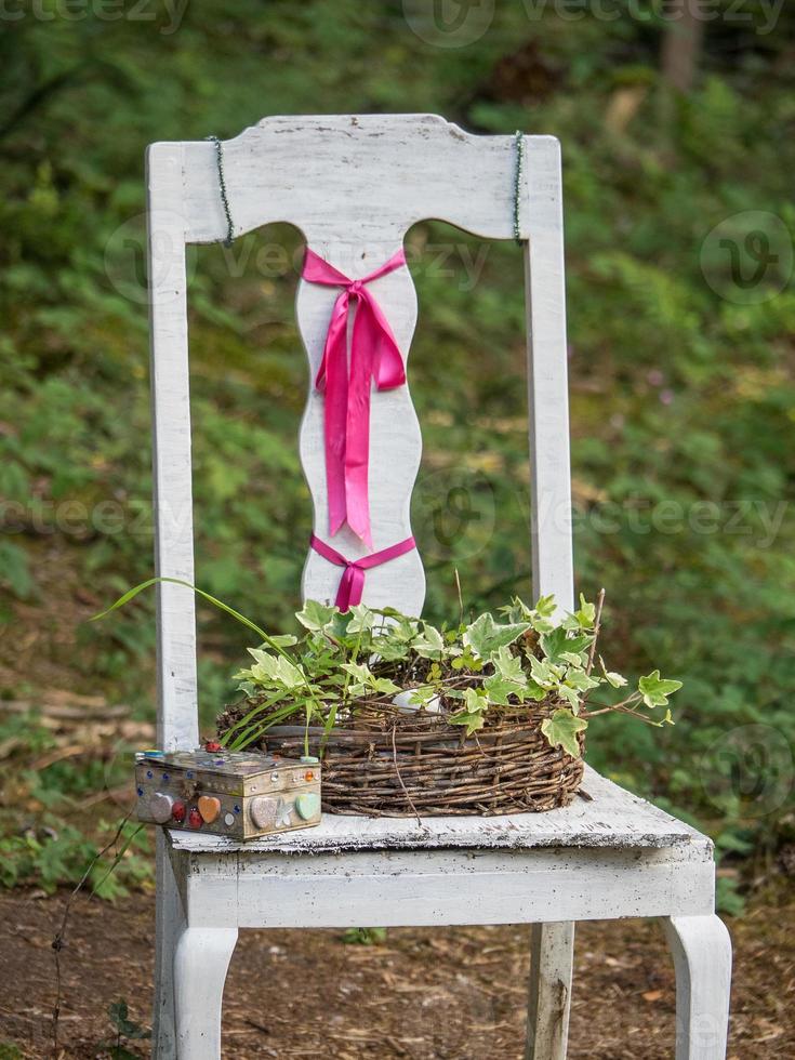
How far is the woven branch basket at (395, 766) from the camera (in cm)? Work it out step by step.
Edge pixels: (247, 748), (572, 755)
Actual size ≈ 29.0 cm
Apparent size = √((572 - 247)² + (755 - 748)²) = 325 px
Focal length ≈ 4640 px
Depth = focal length · actual size / apparent size = 4640 · 29.0 / 325 = 414.0 cm
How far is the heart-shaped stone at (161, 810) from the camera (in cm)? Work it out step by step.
Edge pixels: (160, 792), (160, 824)
Actual size ≈ 2.8 cm
Apparent size = 824 - 792 = 32 px
Depth = focal length · actual size / apparent size = 4640 · 2.8 / 32 = 406.0 cm
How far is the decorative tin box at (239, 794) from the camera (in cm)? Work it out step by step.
Edge pixels: (134, 786), (321, 804)
Actual size ≈ 16.6 cm
Apparent size = √((321 - 134)² + (804 - 786)²) = 188 px
Depth = focal length · actual size / apparent size = 4640 · 16.6 / 188 = 409.7 cm
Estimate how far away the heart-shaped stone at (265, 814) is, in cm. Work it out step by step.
Edge pixels: (265, 795), (265, 829)
Actual size ≈ 3.0 cm
Apparent size = 829 - 795 = 34 px
Depth = focal length · actual size / apparent size = 4640 · 3.0 / 34 = 409.4 cm
